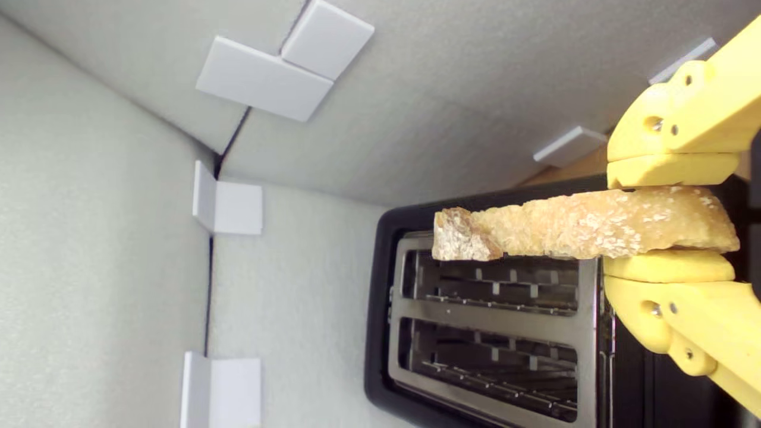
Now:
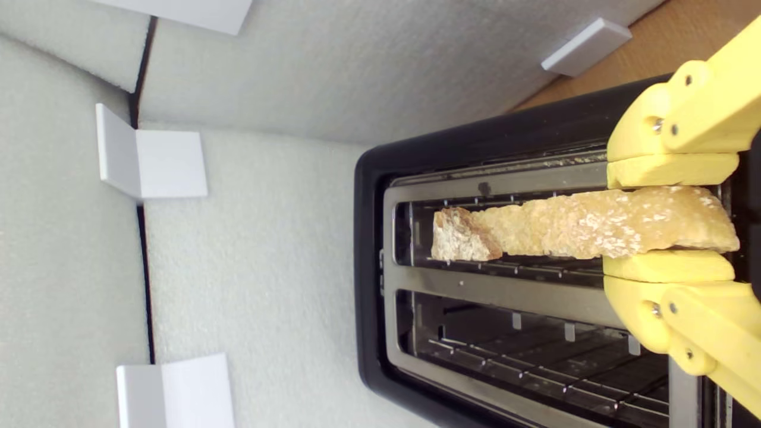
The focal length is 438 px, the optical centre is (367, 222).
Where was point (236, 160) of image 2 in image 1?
[286, 209]
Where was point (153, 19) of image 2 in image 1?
[249, 108]
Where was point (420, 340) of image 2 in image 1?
[415, 360]
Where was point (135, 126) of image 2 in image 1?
[217, 178]
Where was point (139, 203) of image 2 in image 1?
[211, 235]
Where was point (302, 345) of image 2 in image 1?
[320, 361]
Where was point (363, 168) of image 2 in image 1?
[384, 221]
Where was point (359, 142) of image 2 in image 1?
[382, 204]
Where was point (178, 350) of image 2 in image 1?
[224, 350]
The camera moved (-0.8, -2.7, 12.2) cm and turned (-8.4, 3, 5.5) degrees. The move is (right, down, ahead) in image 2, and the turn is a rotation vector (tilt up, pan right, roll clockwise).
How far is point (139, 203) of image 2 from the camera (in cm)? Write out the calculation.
Same point in image 1: (211, 235)
Lens distortion: small
Without the rotation = (211, 235) rotated by (8.4, -3, -5.5) degrees = (183, 187)
Shift in x = 183 - 139 = 44 px
Pixels from centre = 183 - 367 = -184 px
Depth = (focal length * move right - pixels from centre * move ahead) / shift = (438 * (-0.8) - (-184) * 12.2) / 44 = (-350.4 - (-2244.8)) / 44 = 1894.4 / 44 = 43.1 cm
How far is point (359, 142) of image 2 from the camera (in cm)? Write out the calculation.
Same point in image 1: (382, 204)
Lens distortion: small
Without the rotation = (382, 204) rotated by (8.4, -3, -5.5) degrees = (354, 139)
Shift in x = 354 - 359 = -5 px, too small to triangulate
Depth ≈ 61.0 cm
